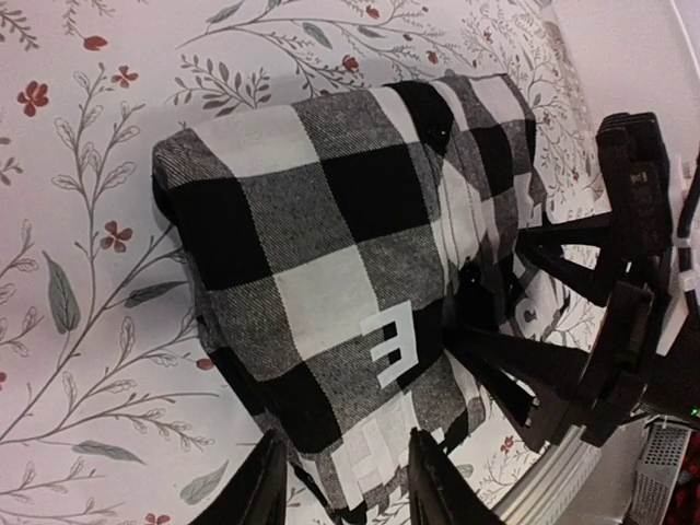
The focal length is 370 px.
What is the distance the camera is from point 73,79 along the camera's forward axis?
12.6 cm

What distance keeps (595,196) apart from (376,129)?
37.7cm

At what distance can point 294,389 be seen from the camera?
0.13 meters

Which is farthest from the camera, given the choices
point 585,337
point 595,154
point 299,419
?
point 595,154

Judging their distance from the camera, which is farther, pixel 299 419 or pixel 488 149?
pixel 488 149

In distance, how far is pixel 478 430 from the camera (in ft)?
0.83

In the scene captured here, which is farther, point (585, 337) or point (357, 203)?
point (585, 337)

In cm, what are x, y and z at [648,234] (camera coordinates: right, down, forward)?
(10.9, -0.8, 10.4)

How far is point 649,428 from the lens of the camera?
1.919 ft

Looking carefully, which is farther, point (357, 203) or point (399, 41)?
point (399, 41)

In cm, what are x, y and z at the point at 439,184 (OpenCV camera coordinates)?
(4.2, -3.3, 16.4)

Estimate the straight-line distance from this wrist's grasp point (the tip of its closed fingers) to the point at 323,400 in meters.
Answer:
0.04

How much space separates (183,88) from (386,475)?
0.20 m

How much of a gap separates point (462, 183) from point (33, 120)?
0.20 meters

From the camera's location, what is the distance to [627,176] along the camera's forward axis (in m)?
0.10

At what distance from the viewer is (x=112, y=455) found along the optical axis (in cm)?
13.0

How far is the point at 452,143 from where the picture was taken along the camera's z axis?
16.9 centimetres

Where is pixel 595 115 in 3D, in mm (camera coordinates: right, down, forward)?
(289, -165, 346)

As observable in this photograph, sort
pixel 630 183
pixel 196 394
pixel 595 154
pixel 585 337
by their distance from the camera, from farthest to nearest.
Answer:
pixel 595 154
pixel 585 337
pixel 196 394
pixel 630 183

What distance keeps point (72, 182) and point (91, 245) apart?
0.03 metres

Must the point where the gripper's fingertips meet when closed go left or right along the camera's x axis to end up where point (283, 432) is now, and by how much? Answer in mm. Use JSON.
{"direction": "left", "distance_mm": 24}

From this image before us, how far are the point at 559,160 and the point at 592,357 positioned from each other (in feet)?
0.93

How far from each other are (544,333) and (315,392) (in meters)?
0.19

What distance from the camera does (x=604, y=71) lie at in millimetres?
314

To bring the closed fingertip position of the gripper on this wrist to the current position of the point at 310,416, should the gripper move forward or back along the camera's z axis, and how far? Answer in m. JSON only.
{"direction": "forward", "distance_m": 0.037}

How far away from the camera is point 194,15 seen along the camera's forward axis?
0.509 feet

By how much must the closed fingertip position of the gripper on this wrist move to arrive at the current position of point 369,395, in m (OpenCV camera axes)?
(0.009, 0.005, 0.053)
